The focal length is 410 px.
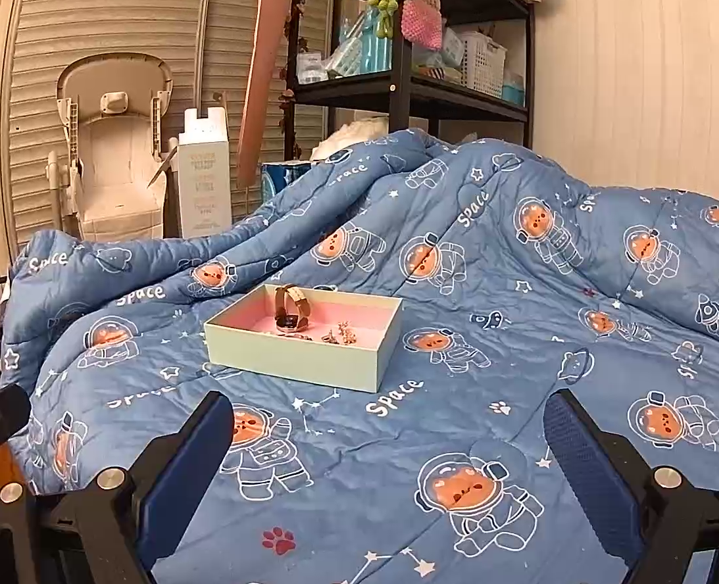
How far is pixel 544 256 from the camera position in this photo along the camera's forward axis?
591mm

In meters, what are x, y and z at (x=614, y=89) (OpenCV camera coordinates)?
(0.904, -0.722, 1.101)

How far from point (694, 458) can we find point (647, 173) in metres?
1.24

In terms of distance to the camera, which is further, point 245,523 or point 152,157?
point 152,157

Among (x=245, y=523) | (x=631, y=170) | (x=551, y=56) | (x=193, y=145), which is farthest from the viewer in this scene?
(x=551, y=56)

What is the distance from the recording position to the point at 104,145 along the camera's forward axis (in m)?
1.26

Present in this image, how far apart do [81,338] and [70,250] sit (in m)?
0.14

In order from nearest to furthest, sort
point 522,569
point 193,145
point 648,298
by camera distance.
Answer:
point 522,569
point 648,298
point 193,145

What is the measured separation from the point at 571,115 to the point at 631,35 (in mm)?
411

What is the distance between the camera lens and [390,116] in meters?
0.90

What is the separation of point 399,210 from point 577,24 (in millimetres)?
1259

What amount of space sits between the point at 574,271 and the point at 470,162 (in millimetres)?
249

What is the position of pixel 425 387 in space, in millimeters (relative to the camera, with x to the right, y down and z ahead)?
(67, 99, 404)

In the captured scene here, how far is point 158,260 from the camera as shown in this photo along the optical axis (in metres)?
0.55

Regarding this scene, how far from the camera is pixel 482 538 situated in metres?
0.23

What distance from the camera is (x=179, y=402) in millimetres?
357

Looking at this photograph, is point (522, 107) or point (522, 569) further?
point (522, 107)

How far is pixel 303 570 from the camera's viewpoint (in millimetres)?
200

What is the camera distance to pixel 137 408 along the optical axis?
335mm

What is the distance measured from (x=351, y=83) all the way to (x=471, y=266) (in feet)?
2.21

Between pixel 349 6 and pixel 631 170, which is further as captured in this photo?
pixel 349 6

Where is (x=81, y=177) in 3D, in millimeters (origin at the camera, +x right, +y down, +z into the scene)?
(-996, -393, 1149)

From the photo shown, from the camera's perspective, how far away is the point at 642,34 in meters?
0.94
